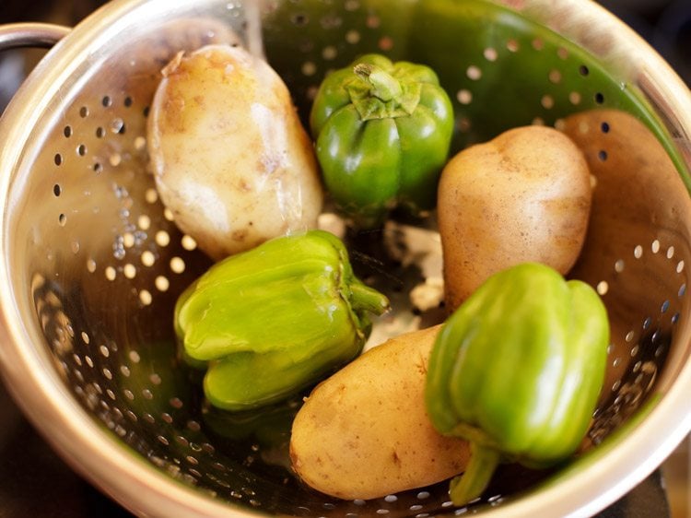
- Grasp planning: width of the green capsicum stem at pixel <474, 475> (centimetres)? Format: JSON
- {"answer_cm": 1.1}
- which is nearer, the brown-skinned potato at pixel <230, 152> or the green bell pepper at pixel <519, 371>
Format: JSON
- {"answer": "green bell pepper"}
- how wide the green bell pepper at pixel <519, 371> is (centimetres)? Format: JSON
- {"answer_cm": 6.7}
- What's the brown-skinned potato at pixel <230, 152>'s width (centimetres)? Format: JSON
- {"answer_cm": 7.5}
- Depth of the green capsicum stem at pixel <474, 475> from the viewer (centimetres)? Format: JSON
- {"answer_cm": 47.7}
- I need the length of the green bell pepper at pixel <519, 371>. Use centimetres. Format: JSON
- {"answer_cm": 9.7}
